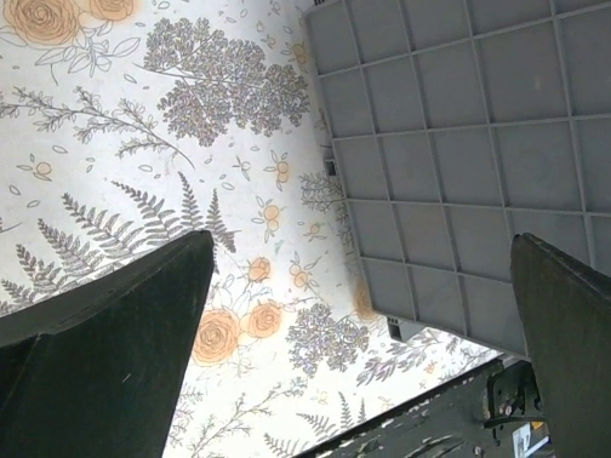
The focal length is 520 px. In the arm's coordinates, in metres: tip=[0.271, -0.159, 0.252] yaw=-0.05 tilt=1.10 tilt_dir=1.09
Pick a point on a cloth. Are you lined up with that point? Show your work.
Cloth: at (120, 167)
Where the gripper would land if lowered straight down: (123, 221)
Offset right in the picture ≈ -0.003 m
Offset up in the picture ≈ 0.035 m
Picture right, in the arm's axes = (cos(yaw), sin(yaw)) = (cos(-0.05), sin(-0.05)) = (0.999, -0.050)
Picture up, in the arm's axes = (-sin(yaw), cos(yaw)) = (0.050, 0.999)
Move = offset right * picture right + offset up * picture up = -0.003 * (0.999, -0.050) + 0.035 * (0.050, 0.999) = (-0.001, 0.035) m
Target = tip + move = (0.271, -0.159) + (-0.001, 0.035) = (0.270, -0.124) m
Length of the move = sqrt((-0.001)^2 + 0.035^2) = 0.035 m
Lined up (within 0.02 m)? 0.035 >= 0.02, so no
